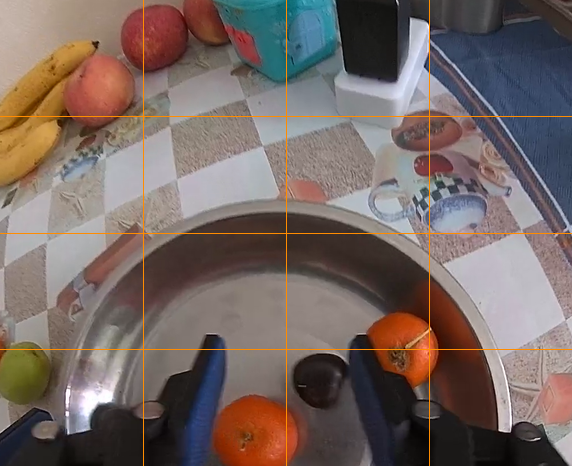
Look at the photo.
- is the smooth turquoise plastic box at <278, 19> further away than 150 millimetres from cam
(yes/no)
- yes
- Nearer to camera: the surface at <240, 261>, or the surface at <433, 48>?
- the surface at <240, 261>
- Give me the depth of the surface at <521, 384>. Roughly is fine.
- roughly 142 millimetres
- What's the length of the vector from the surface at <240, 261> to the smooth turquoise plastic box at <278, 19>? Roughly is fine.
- roughly 174 millimetres
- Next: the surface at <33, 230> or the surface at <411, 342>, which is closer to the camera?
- the surface at <411, 342>
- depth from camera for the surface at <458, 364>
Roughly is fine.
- roughly 141 millimetres
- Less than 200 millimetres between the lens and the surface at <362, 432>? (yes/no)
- yes
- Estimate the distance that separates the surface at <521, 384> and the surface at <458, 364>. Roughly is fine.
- roughly 48 millimetres
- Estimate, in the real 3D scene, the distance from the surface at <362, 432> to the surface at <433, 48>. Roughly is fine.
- roughly 308 millimetres
